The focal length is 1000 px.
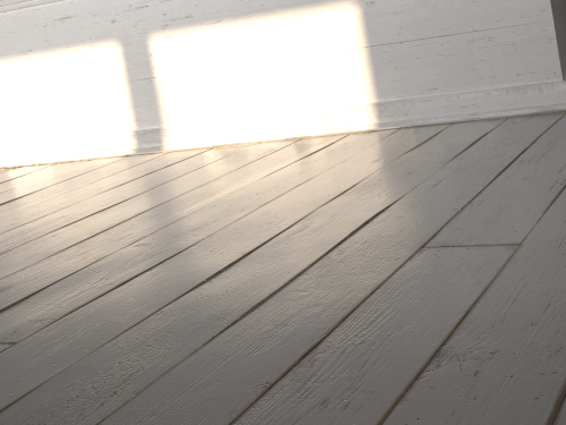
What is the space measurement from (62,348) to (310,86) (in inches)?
70.1

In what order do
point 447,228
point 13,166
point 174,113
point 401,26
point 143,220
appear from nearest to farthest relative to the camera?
point 447,228 → point 143,220 → point 401,26 → point 174,113 → point 13,166

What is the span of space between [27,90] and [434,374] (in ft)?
8.96

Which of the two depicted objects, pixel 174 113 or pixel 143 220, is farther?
pixel 174 113

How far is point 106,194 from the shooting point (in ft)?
8.63

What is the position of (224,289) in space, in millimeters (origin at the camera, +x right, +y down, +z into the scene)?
(-89, 115, 1556)

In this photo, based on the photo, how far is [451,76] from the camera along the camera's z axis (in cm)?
285

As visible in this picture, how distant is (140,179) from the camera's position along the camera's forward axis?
2785 mm

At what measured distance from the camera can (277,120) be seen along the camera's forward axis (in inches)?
123

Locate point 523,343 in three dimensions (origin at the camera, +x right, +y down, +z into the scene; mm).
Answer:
(264, 141, 1140)

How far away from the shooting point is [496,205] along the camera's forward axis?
70.4 inches

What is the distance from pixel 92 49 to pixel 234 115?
58cm

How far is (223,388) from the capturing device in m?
1.16

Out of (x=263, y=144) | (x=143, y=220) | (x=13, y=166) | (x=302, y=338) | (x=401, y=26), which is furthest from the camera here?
(x=13, y=166)

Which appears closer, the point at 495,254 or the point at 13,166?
the point at 495,254

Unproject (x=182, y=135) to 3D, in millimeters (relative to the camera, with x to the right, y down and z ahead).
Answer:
(-329, -251, 3283)

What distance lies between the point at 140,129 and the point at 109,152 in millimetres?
150

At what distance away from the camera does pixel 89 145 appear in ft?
11.4

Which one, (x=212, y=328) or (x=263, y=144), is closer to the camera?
(x=212, y=328)

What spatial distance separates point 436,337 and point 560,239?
39 cm

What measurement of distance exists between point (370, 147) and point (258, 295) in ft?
4.02

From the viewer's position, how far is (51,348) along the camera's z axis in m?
1.42

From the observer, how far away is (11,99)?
3.58 m
